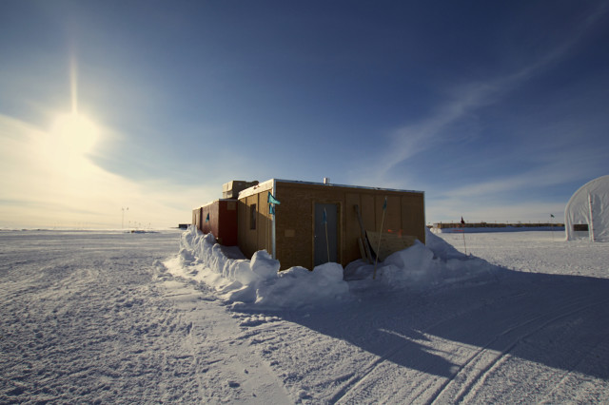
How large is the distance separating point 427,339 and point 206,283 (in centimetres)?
685

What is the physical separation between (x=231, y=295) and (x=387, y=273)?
478 cm

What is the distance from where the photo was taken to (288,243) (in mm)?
10156

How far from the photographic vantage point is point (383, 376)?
3.72 metres

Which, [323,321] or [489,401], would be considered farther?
[323,321]

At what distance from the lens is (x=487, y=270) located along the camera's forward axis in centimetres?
1103

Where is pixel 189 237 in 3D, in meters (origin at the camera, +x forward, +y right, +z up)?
(16.94, -6.48, -1.96)

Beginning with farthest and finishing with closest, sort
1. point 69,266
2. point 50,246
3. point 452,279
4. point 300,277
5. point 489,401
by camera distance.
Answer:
point 50,246
point 69,266
point 452,279
point 300,277
point 489,401

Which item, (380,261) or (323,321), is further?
(380,261)

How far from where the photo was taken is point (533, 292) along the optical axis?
8.06 meters

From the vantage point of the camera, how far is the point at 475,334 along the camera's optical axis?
5102 millimetres

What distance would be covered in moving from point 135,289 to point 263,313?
459 cm

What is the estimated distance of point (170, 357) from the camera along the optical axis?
425 centimetres

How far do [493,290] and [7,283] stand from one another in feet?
47.6

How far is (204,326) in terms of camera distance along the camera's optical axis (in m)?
5.61

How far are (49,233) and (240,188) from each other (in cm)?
5466

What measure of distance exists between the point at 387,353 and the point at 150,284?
7.97 metres

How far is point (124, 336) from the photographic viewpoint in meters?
5.08

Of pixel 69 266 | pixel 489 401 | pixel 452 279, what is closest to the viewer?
pixel 489 401

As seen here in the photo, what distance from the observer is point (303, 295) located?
7434 mm

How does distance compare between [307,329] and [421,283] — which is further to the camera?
[421,283]

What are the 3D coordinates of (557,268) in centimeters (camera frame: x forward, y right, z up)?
(1184, 998, -261)

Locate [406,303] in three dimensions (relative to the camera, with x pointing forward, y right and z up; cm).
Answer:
(718, 245, -243)
